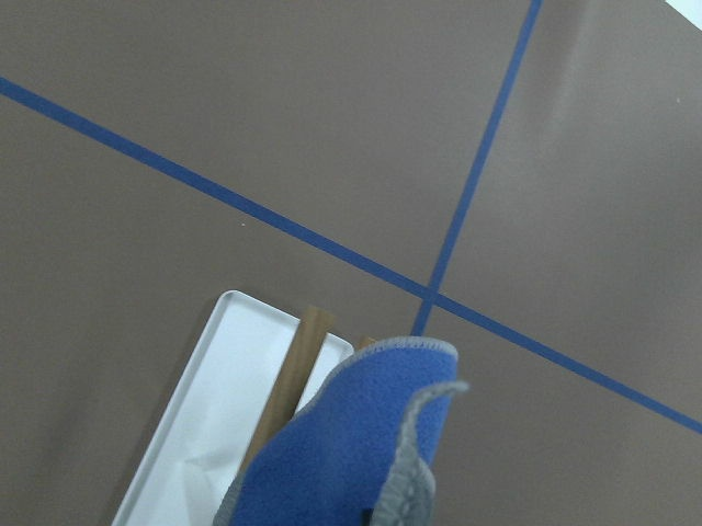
Taking depth into account, what's the distance between pixel (285,478) and pixel (387,129) in centimeters?
32.0 centimeters
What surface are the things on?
They are on a plain brownish-grey surface marked with crossing blue lines.
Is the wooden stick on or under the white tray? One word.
On
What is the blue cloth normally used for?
A cloth like this is normally used for wiping or drying things.
Pixel (352,346) from the blue cloth at (351,439), distance in centimeters?
Best guess: 25.1 centimeters.
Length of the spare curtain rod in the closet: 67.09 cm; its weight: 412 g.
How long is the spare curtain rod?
67.09 cm
